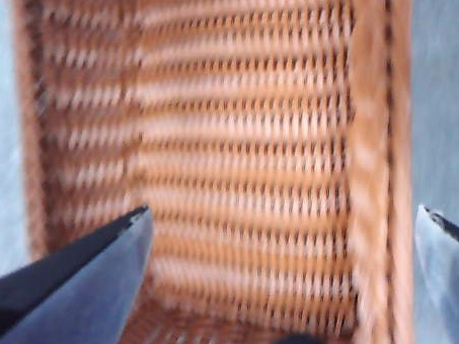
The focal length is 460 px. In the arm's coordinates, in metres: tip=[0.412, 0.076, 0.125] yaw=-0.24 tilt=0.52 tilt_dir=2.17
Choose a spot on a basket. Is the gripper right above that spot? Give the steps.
Basket: at (371, 91)
Where the gripper would land: (356, 185)
Error right in the image ≈ 0.011 m
Error up in the image ≈ 0.039 m
Image right, in the arm's axes = (cos(yaw), sin(yaw)) = (cos(-0.24), sin(-0.24)) = (0.971, -0.238)
Image up, in the arm's axes = (-sin(yaw), cos(yaw)) = (0.238, 0.971)
Move = error right × image right + error up × image up = 0.011 × (0.971, -0.238) + 0.039 × (0.238, 0.971) = (0.020, 0.035) m
Target = tip + move = (0.412, 0.076) + (0.020, 0.035) = (0.432, 0.111) m
Distance to move = √(0.020² + 0.035²) = 0.040 m
Lined up (within 0.02 m)? 0.040 ≥ 0.02, so no
